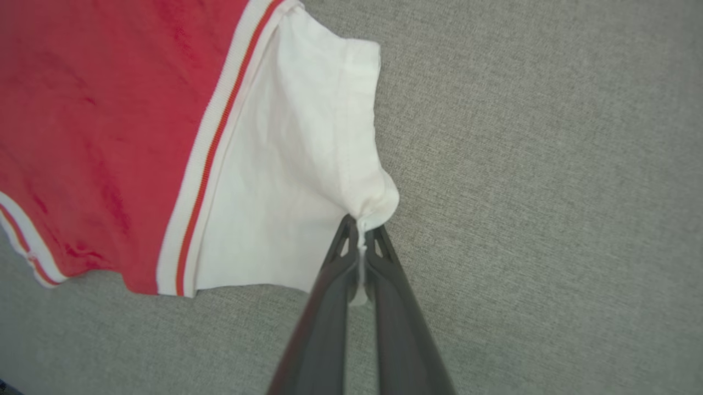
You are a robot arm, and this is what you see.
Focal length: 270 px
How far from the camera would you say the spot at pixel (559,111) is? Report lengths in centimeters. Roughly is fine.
Around 14 centimeters.

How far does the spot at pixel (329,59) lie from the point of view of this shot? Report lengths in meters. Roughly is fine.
I'd say 0.13 meters.

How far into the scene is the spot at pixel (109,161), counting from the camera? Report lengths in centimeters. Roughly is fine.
Maybe 14 centimeters.

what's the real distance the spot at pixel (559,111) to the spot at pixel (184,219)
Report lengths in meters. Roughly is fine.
It comes to 0.21 meters.

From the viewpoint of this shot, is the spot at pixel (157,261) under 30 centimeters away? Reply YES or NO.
YES

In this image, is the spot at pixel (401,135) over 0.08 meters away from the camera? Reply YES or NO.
YES

